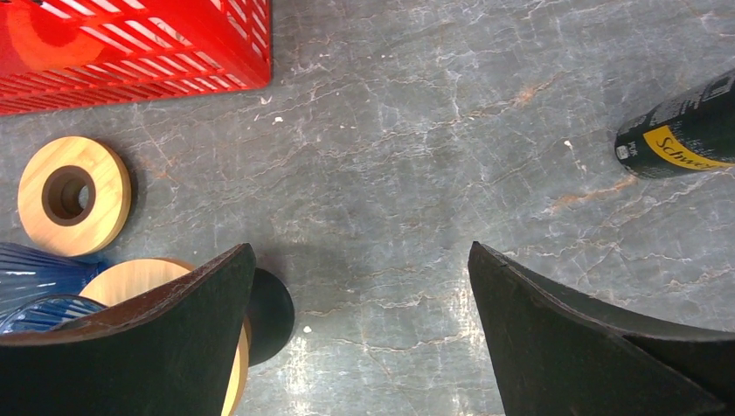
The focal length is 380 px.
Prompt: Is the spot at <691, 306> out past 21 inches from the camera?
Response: No

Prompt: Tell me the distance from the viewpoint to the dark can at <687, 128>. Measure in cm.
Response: 23.3 centimeters

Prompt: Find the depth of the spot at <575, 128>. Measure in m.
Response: 0.329 meters

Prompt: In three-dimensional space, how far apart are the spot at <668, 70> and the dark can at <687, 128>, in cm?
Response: 12.6 centimeters

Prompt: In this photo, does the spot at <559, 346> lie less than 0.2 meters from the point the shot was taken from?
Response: Yes

